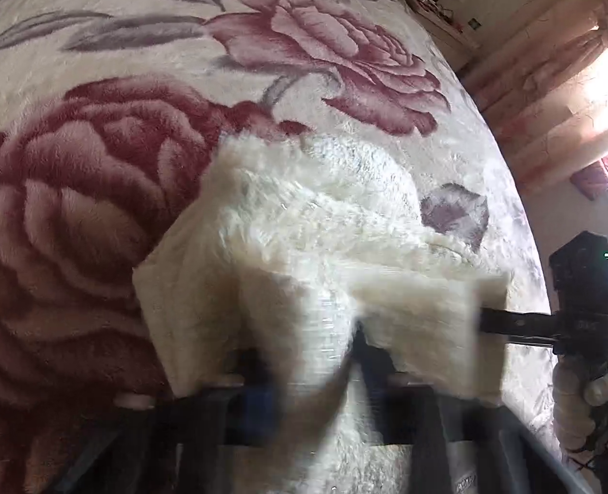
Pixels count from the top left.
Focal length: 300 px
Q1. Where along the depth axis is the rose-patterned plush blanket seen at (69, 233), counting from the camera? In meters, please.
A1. 0.159m

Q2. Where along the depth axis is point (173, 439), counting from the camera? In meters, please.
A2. 0.062m

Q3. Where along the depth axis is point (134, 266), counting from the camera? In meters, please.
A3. 0.177m

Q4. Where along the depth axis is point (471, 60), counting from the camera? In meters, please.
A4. 1.116m

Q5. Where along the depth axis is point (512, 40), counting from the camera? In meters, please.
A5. 0.909m

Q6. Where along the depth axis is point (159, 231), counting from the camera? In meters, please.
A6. 0.194m

